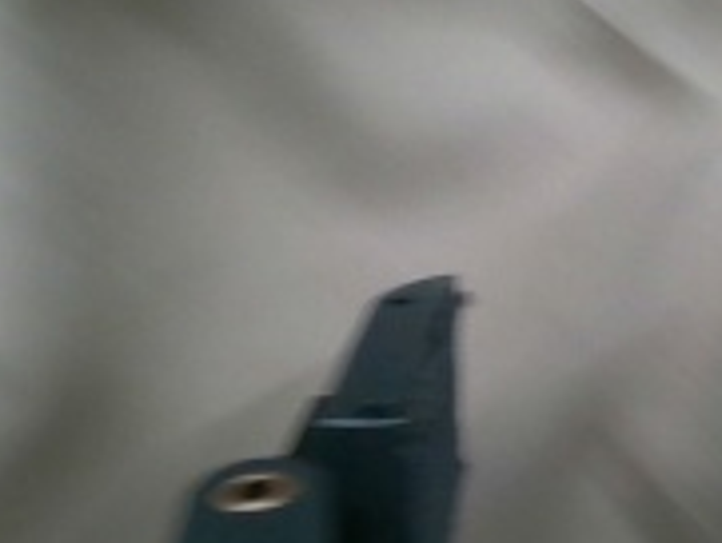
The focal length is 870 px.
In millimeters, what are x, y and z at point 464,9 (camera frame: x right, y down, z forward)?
(23, -57, 190)

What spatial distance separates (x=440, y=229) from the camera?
168mm

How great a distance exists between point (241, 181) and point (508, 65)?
6.0cm

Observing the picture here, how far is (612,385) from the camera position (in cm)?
15.1

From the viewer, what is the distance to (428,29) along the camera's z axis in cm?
18.8

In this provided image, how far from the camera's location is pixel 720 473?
14.2 centimetres

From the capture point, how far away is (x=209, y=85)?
0.608 feet

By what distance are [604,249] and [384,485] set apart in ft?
0.322

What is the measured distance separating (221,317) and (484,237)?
0.051 m

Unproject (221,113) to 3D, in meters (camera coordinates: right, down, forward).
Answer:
(-0.027, -0.031, 0.182)

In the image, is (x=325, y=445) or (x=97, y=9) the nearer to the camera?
(x=325, y=445)

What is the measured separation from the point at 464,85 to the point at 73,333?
0.089 meters

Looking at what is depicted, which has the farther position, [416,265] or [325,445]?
[416,265]

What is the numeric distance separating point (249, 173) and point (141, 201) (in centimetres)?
2.0

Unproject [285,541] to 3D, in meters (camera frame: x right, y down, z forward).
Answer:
(-0.005, 0.020, 0.066)

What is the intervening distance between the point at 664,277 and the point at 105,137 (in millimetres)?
111

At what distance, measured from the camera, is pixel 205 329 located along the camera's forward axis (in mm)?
163

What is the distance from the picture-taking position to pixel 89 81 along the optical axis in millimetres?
186

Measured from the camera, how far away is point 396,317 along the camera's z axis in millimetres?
99

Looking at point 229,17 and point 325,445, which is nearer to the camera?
point 325,445

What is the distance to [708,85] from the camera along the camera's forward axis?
0.176m
